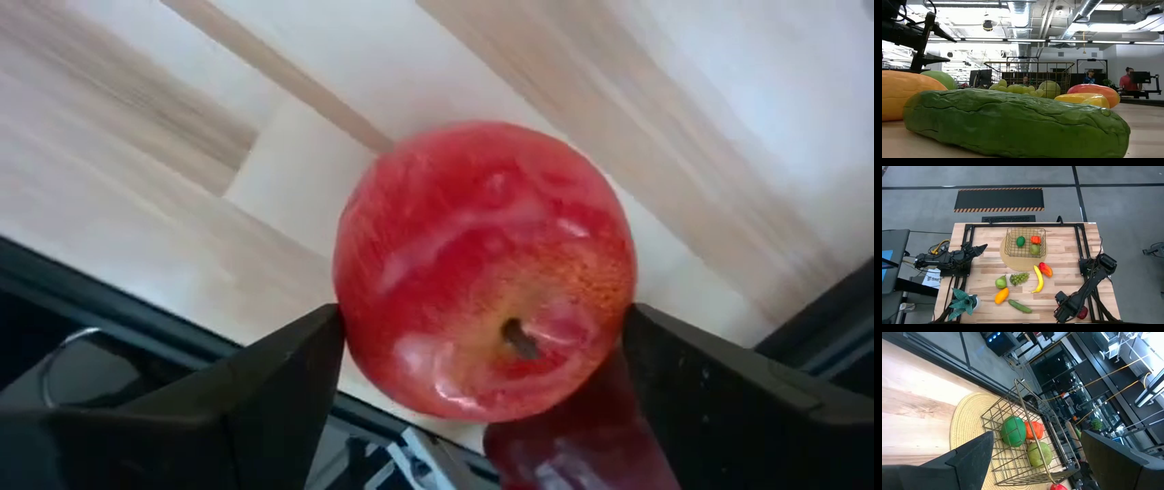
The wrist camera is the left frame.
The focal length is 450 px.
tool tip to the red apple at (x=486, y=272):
2.4 cm.
